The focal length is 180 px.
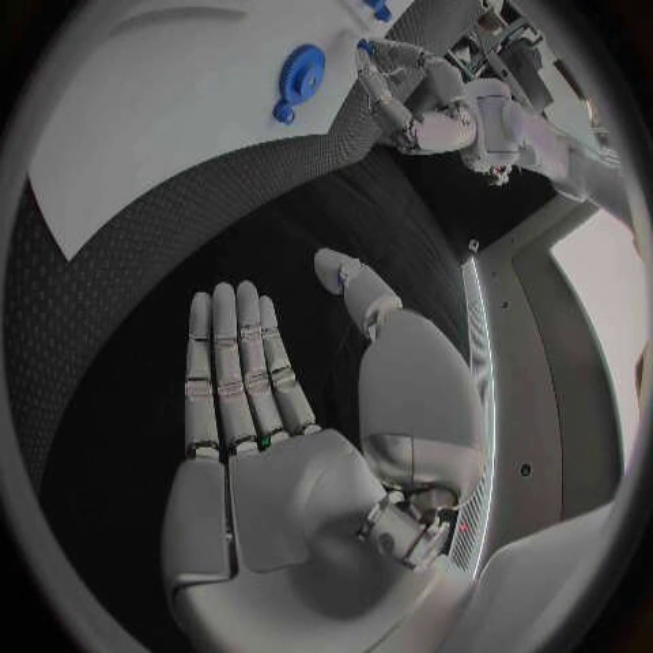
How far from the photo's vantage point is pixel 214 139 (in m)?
0.12

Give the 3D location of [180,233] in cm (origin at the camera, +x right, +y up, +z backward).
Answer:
(-16.9, 8.9, -17.1)

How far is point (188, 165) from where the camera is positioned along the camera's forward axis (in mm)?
119

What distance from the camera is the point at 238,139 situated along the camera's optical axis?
0.15 m

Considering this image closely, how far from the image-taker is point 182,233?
6.89 inches

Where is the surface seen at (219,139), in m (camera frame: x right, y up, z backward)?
(-0.100, 0.147, -0.128)

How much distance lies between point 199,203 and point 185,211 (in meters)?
0.02

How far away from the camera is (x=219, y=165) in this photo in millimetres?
158

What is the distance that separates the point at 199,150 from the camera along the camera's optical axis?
11.7 centimetres

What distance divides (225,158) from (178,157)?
0.07m

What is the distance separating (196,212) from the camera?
176mm

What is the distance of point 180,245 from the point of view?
0.599 feet

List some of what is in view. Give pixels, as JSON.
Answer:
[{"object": "stub", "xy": [299, 70]}]
